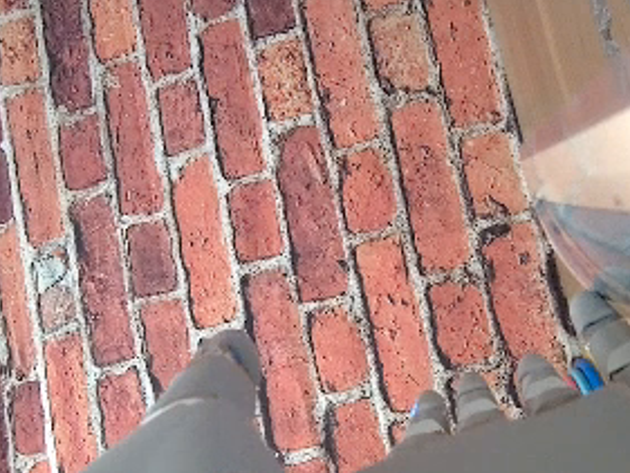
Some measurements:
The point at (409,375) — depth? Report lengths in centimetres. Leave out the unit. 52
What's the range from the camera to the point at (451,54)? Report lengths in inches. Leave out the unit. 22
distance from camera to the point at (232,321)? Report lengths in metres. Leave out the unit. 0.59
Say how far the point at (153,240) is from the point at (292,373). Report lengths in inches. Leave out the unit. 9
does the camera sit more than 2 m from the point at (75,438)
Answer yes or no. No
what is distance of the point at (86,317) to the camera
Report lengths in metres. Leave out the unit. 0.66
